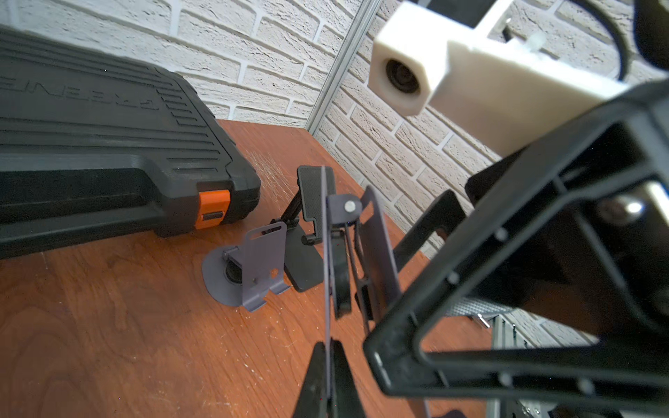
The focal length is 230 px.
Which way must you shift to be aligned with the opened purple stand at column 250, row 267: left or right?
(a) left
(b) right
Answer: a
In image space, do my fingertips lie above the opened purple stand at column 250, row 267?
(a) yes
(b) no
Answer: b
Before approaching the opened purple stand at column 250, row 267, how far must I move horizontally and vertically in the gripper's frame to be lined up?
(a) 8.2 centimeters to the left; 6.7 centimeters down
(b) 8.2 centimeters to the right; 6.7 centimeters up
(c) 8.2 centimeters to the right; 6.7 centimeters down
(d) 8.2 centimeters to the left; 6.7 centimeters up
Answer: a
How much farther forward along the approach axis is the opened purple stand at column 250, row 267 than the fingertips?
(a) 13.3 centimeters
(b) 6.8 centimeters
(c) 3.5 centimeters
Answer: a
